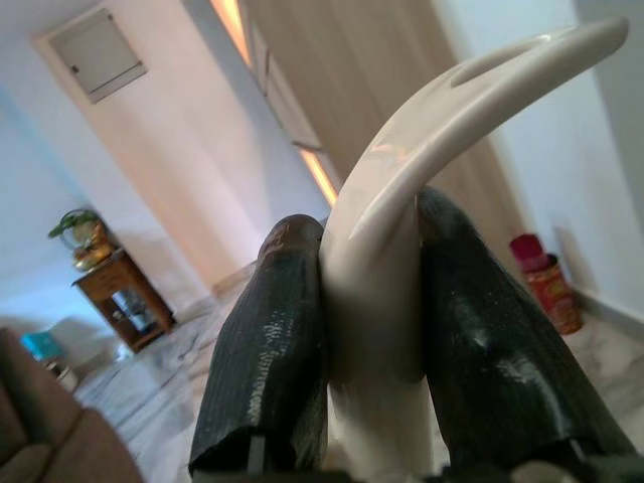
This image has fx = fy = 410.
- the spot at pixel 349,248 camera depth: 66 mm
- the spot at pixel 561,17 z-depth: 738 mm
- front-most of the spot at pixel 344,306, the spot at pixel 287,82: the spot at pixel 344,306
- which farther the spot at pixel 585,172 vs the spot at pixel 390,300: the spot at pixel 585,172
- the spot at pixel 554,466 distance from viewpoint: 80 mm
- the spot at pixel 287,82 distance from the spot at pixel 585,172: 719 mm
